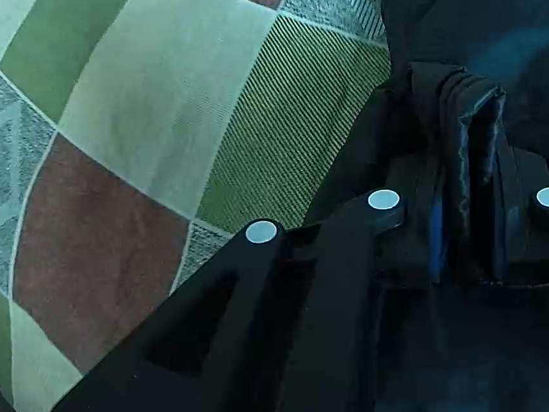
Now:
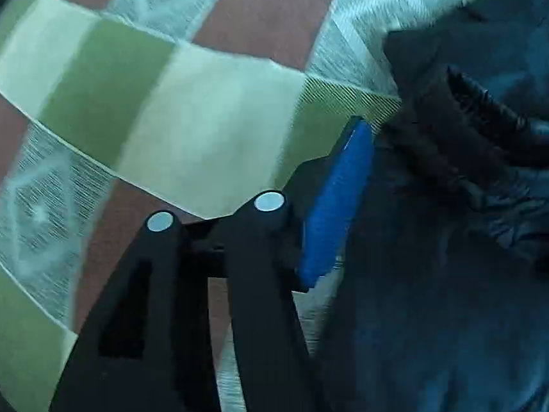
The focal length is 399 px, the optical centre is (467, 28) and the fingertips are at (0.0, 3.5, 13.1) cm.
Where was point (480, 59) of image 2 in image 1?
[498, 3]
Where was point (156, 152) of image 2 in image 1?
[103, 102]
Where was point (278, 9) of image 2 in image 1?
out of view
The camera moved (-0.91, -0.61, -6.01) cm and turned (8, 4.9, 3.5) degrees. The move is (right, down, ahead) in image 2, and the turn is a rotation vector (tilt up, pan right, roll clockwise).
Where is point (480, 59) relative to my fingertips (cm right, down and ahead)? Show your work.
Match in image 1: (498, 3)
Lens distortion: small
Corrected for the turn = (498, 3) rotated by (-8, -4.9, -3.5) degrees = (464, 58)
Shift in x = 464 - 480 = -16 px
Pixels from centre = 464 - 467 = -3 px
Depth = (focal length * move right - pixels from centre * move ahead) / shift = (399 * (-0.91) - (-3) * (-6.01)) / (-16) = (-363.09 - 18.03) / (-16) = -381.12 / (-16) = 23.8 cm
Right of the camera = (x - centre x) * depth / focal length = (480 - 467) * 23.8 / 399 = 0.8 cm
Down from the camera = (y - centre y) * depth / focal length = (59 - 28) * 23.8 / 399 = 1.8 cm
Offset = (right, down, depth) - fingertips = (0.8, 1.8, 23.8) - (0.0, 3.5, 13.1) = (0.8, -1.7, 10.7) cm
Between the fingers? no
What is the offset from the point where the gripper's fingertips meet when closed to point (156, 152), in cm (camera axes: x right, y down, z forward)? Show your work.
Match in image 1: (103, 102)
Lens distortion: too large to triangulate
Depth ≈ 16.6 cm
Right of the camera ≈ -17.6 cm
Down from the camera ≈ 7.0 cm
Offset = (right, down, depth) - fingertips = (-17.6, 7.0, 16.6) - (0.0, 3.5, 13.1) = (-17.6, 3.5, 3.5) cm
Between the fingers? no
